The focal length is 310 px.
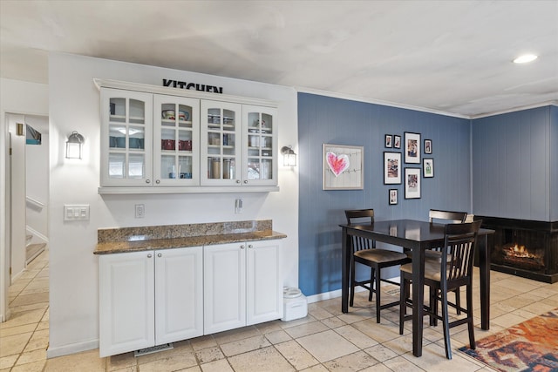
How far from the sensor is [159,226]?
289 centimetres

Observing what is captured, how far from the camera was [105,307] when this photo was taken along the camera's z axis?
2.38 m

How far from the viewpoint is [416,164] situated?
4.59 meters

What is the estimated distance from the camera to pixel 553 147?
4375 mm

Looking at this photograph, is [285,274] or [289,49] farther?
[285,274]

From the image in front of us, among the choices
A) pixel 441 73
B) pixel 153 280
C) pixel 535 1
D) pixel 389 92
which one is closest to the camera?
pixel 535 1

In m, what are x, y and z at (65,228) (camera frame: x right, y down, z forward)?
(-1.78, 0.36, 2.61)

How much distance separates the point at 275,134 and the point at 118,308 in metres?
2.04

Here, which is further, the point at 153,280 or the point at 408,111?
the point at 408,111

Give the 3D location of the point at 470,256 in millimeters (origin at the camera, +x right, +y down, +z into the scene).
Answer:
(1624, 599, 2648)

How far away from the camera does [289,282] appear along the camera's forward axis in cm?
353

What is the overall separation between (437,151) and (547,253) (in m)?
2.02

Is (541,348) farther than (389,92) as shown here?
No

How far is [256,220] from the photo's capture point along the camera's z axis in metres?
3.33

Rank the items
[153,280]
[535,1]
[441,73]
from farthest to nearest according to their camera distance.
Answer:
[441,73] > [153,280] > [535,1]

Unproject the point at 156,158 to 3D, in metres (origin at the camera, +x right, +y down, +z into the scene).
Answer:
(-1.04, -0.24, 2.65)

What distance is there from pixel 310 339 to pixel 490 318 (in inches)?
76.8

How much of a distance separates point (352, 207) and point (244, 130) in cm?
180

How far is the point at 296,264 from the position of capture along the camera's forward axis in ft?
11.7

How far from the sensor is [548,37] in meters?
2.39

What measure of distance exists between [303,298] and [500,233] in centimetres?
362

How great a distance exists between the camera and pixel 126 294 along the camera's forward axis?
8.00ft

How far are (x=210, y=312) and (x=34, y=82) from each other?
292 centimetres
